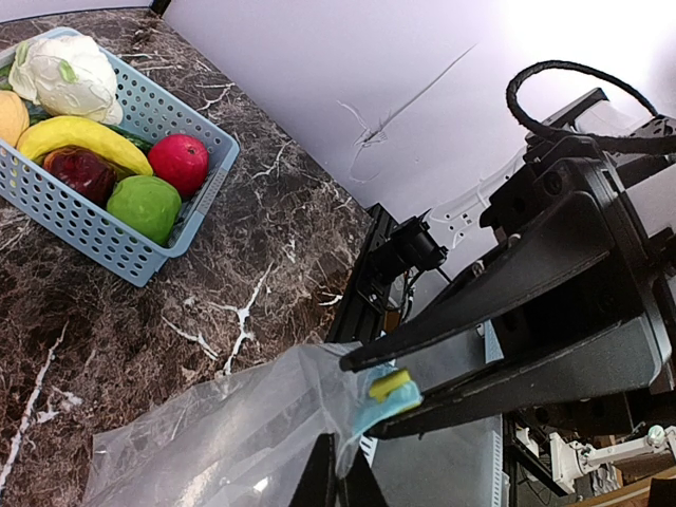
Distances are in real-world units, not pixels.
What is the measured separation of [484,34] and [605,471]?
501.1 cm

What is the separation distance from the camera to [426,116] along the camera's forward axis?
0.683 m

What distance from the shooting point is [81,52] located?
0.241 meters

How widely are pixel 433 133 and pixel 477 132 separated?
0.093 m

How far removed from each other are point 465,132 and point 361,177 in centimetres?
25.0

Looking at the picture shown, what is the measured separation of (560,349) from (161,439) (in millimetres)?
292

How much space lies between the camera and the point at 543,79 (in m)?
0.569

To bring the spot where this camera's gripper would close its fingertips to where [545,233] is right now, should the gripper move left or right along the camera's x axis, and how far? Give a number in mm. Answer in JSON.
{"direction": "right", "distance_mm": 54}

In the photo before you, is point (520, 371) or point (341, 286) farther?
point (341, 286)

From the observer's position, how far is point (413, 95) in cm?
66.8

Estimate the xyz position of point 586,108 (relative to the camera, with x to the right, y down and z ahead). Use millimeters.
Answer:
(327, -185, 352)

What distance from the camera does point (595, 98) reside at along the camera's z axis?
0.343 meters

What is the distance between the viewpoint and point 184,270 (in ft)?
1.246

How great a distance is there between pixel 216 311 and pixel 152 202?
141 millimetres

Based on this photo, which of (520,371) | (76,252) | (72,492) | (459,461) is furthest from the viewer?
(459,461)

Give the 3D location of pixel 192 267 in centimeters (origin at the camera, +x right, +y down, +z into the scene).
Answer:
(-15.3, 1.4, 38.9)

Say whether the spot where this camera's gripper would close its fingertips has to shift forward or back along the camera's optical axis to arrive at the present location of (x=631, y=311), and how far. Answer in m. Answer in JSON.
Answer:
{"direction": "back", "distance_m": 0.018}

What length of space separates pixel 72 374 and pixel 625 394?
1.157 feet

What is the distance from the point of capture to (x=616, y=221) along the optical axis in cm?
8.2

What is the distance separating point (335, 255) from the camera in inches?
23.39

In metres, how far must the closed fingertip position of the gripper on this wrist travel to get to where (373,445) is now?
0.387

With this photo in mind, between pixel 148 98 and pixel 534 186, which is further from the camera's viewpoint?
pixel 148 98

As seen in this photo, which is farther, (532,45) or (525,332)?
(532,45)

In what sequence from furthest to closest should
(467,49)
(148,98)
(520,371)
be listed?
(467,49)
(148,98)
(520,371)

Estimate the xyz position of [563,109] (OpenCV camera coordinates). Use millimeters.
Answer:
(334, -207, 412)

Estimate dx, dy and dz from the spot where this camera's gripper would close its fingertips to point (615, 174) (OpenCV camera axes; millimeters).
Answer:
(94, -81, 1)

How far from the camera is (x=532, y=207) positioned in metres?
0.114
